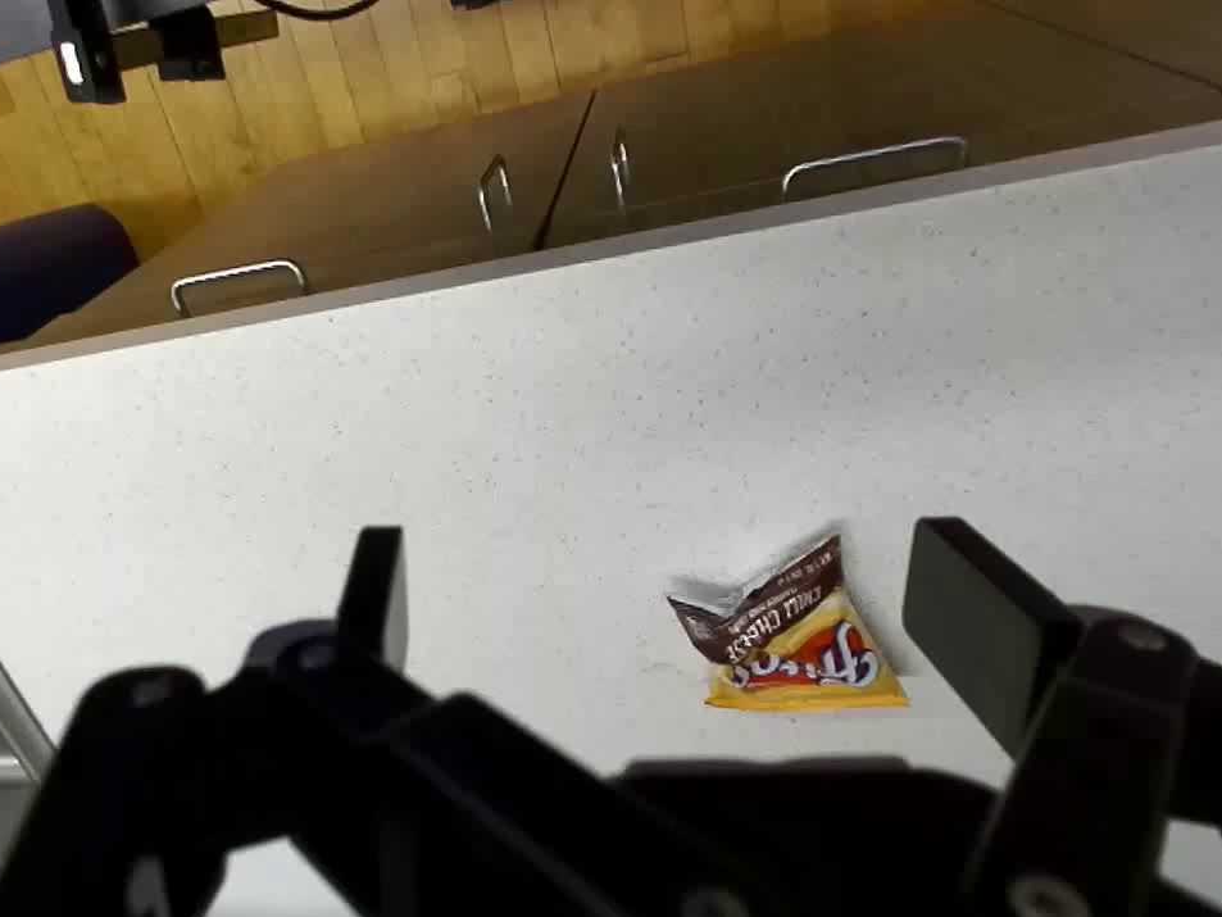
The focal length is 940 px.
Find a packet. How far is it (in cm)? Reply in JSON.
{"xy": [782, 636], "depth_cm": 58.7}
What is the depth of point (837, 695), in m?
0.600
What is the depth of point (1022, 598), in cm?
12.8
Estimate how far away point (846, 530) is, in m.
0.552
